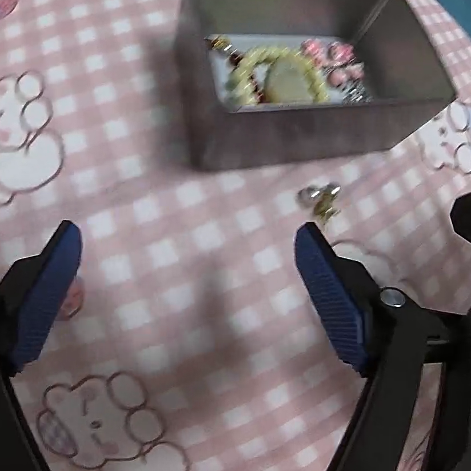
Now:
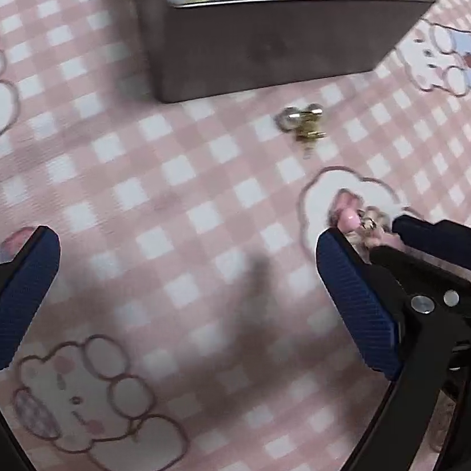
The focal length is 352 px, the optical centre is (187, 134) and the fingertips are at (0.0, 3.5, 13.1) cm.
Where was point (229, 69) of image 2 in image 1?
[262, 145]
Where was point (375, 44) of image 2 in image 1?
[394, 127]
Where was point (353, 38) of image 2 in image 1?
[375, 122]
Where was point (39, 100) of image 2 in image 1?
[83, 155]
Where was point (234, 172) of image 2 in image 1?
[256, 241]
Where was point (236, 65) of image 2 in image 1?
[269, 142]
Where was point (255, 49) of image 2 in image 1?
[287, 128]
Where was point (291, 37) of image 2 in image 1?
[321, 120]
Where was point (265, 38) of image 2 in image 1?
[297, 119]
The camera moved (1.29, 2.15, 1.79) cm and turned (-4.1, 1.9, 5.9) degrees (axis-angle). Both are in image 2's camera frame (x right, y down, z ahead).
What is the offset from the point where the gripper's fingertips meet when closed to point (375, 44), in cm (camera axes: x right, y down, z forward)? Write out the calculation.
Same point in image 1: (394, 127)
Lens distortion: too large to triangulate
Estimated depth ≈ 16.2 cm
Right of the camera ≈ 9.9 cm
Down from the camera ≈ -4.7 cm
Offset = (right, down, depth) − fingertips = (9.9, -4.7, 16.2) − (0.0, 3.5, 13.1) = (9.9, -8.2, 3.1) cm
Would closing now pinch that exact spot? no
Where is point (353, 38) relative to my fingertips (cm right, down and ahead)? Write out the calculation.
Same point in image 1: (375, 122)
Lens distortion: too large to triangulate
Estimated depth ≈ 14.9 cm
Right of the camera ≈ 7.9 cm
Down from the camera ≈ -4.6 cm
Offset = (right, down, depth) − fingertips = (7.9, -4.6, 14.9) − (0.0, 3.5, 13.1) = (7.9, -8.1, 1.8) cm
Would closing now pinch that exact spot? no
